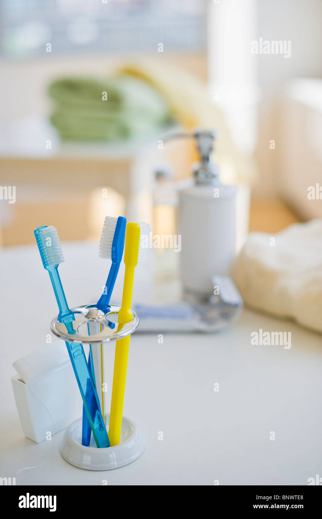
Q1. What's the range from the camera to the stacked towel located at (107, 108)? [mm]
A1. 1781mm.

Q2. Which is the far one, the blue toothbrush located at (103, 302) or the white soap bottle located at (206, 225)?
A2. The white soap bottle.

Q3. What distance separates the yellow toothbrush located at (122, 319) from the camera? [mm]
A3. 590mm.

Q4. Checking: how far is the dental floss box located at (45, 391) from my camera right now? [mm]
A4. 649mm.

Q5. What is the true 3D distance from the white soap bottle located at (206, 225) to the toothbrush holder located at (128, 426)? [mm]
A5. 310mm.

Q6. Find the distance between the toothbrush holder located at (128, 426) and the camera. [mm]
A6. 655mm.

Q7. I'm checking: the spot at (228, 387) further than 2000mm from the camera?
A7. No.

